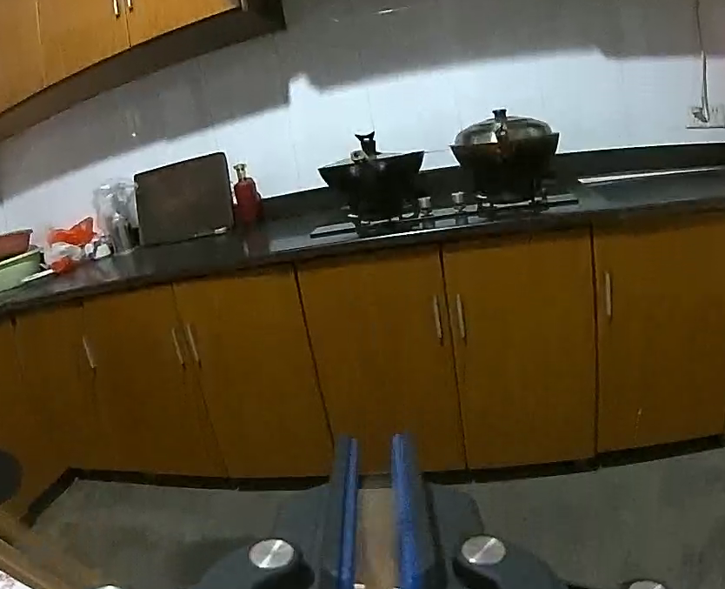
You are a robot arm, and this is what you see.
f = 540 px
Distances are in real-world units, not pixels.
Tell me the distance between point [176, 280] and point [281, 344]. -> approx. 0.36 metres
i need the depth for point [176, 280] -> approx. 1.46 metres
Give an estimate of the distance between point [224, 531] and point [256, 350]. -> approx. 0.56 metres
